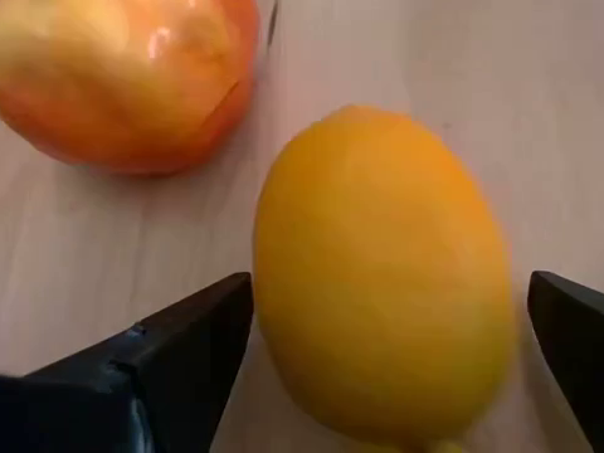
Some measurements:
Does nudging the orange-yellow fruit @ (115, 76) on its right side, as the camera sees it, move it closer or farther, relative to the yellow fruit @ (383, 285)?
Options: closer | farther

farther

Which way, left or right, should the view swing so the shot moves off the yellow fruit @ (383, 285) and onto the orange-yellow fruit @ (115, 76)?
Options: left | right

left

